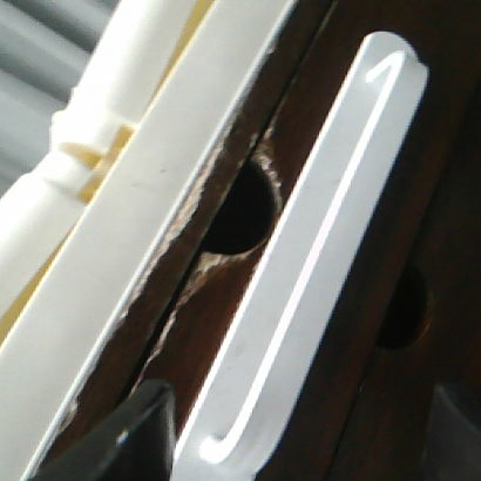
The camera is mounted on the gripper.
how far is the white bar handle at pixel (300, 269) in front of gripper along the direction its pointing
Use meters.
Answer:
The remaining forward travel before the fingers are even with the white bar handle at pixel (300, 269) is 0.09 meters.
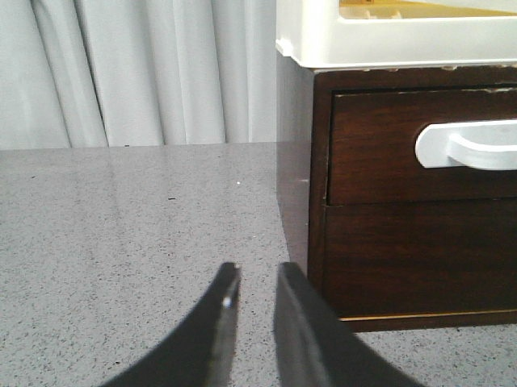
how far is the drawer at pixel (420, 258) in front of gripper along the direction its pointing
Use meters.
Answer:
The remaining forward travel before the fingers are even with the drawer at pixel (420, 258) is 0.16 meters.
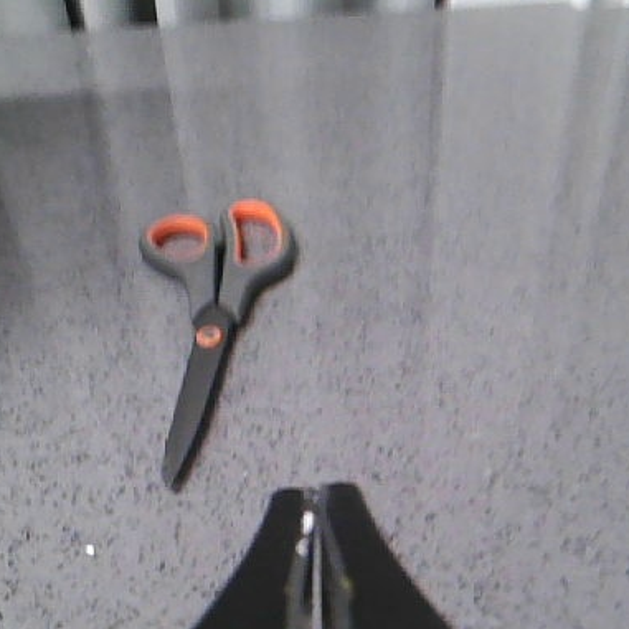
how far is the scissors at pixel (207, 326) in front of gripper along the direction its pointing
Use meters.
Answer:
The remaining forward travel before the fingers are even with the scissors at pixel (207, 326) is 0.24 meters.
